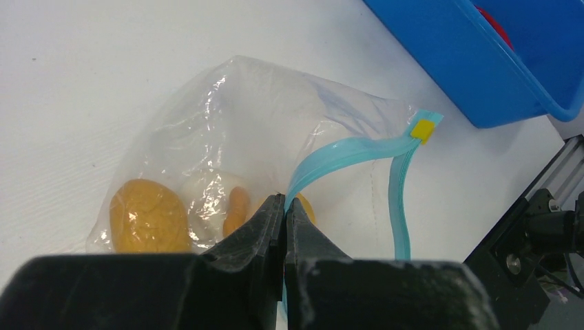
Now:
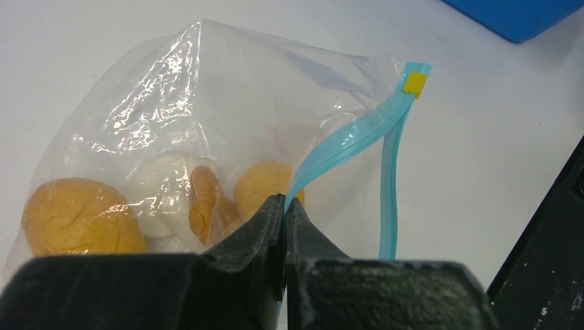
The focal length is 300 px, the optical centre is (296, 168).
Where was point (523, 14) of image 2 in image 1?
[487, 110]
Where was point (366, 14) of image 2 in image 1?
[374, 76]
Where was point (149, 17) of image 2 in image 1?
[200, 36]
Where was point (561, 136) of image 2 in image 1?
[493, 209]
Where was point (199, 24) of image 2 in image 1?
[242, 55]
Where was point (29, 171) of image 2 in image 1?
[80, 154]
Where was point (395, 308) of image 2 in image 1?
on the gripper
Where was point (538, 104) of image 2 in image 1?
[483, 180]
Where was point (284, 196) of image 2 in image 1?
on the gripper
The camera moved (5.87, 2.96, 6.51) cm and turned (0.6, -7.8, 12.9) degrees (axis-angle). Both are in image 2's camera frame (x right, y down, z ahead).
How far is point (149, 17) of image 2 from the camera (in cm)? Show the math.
Match in image 1: (200, 36)
Lens distortion: small
Without the rotation = (200, 36) rotated by (-0.6, 7.8, -12.9) degrees = (218, 64)
Shift in x = 218 - 149 = 69 px
Pixels from centre = 218 - 296 = -78 px
Depth = (focal length * move right - pixels from centre * move ahead) / shift = (300 * 5.87 - (-78) * 6.51) / 69 = (1761 - (-507.78)) / 69 = 2268.78 / 69 = 32.9 cm
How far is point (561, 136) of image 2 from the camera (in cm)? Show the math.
Match in image 1: (493, 209)
Lens distortion: small
Without the rotation = (493, 209) rotated by (-0.6, 7.8, -12.9) degrees = (563, 162)
Shift in y = 162 - 136 = 26 px
Pixels from centre = 162 - 168 = -6 px
Depth = (focal length * move down - pixels from centre * move ahead) / shift = (300 * 2.96 - (-6) * 6.51) / 26 = (888 - (-39.06)) / 26 = 927.06 / 26 = 35.7 cm
